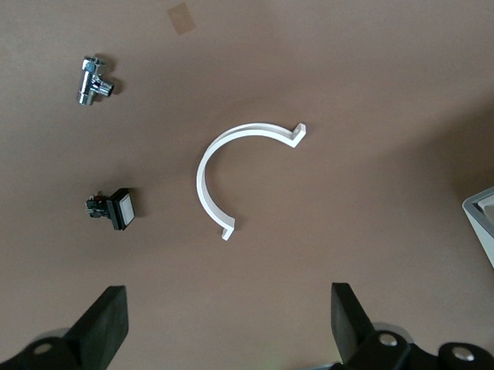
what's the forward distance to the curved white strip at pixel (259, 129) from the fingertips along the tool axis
0.275 m

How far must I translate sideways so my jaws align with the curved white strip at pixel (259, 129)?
Right 0.018 m

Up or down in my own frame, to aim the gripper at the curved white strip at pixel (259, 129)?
Up

